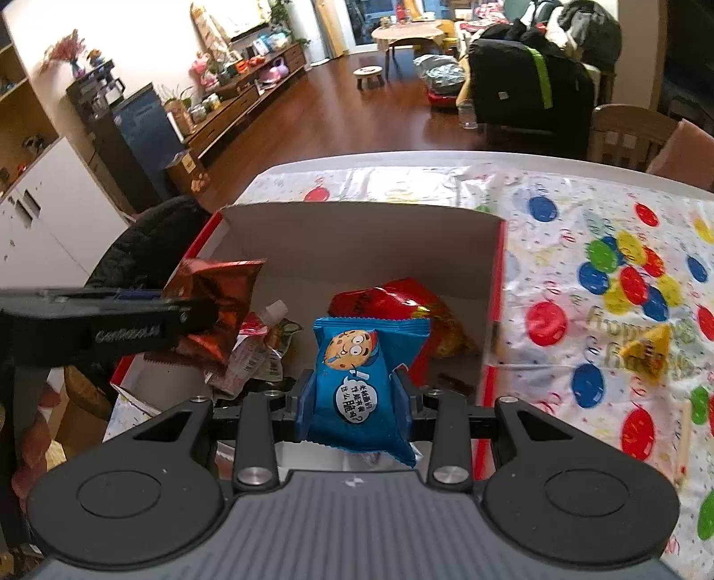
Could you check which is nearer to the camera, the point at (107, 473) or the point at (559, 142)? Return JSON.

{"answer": "point at (107, 473)"}

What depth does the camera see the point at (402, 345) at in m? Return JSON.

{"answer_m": 0.15}

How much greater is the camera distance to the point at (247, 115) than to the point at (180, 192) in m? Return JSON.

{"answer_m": 0.74}

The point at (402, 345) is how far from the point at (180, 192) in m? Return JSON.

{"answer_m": 2.32}

